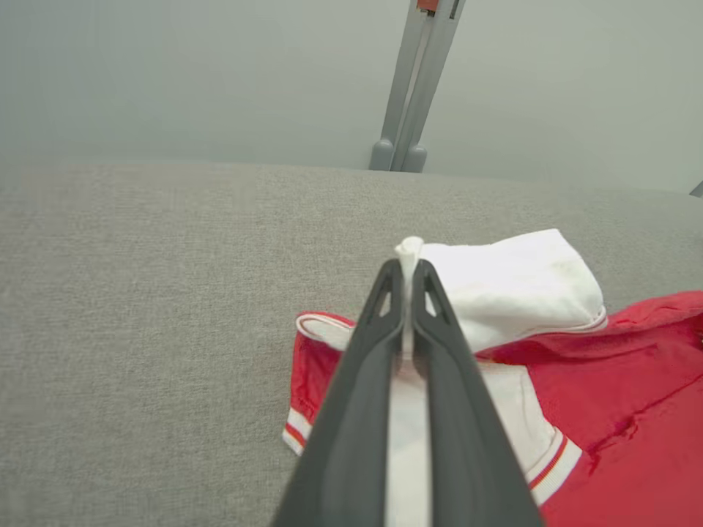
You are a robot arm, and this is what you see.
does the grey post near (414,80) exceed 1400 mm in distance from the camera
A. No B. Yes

A

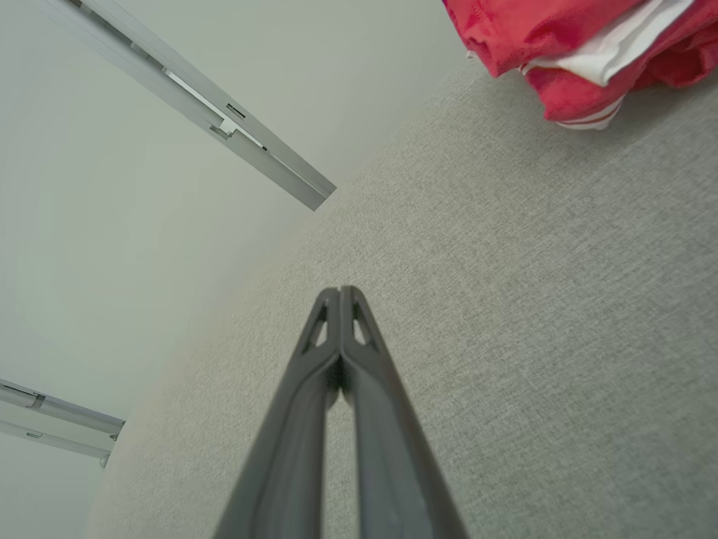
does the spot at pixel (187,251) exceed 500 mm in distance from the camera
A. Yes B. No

A

